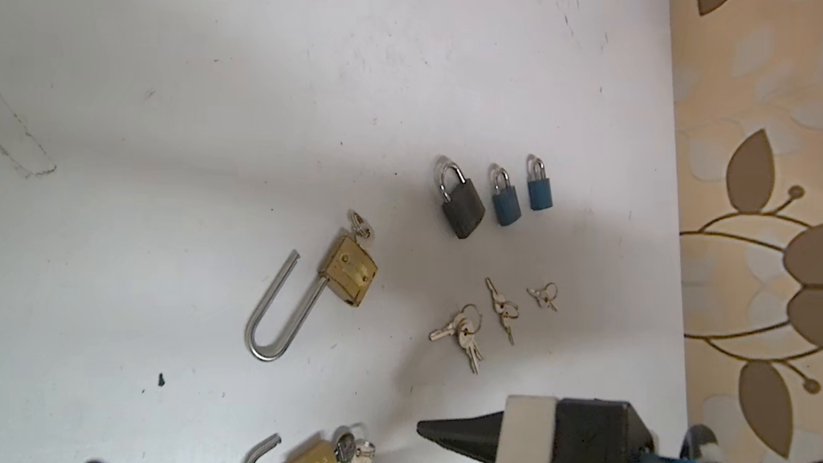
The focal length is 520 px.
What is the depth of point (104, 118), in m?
0.220
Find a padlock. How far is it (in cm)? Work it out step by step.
Location: (461, 204)
Edges: (440, 162), (474, 229)
Span in the image = sqrt((474 - 440)^2 + (229 - 162)^2) = 75 px
True span ≈ 5.1 cm
Distance = focal length * true span / span in the image = 520 * 5.1 / 75 = 35.4 cm
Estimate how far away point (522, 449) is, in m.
0.179
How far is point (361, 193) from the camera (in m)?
0.318
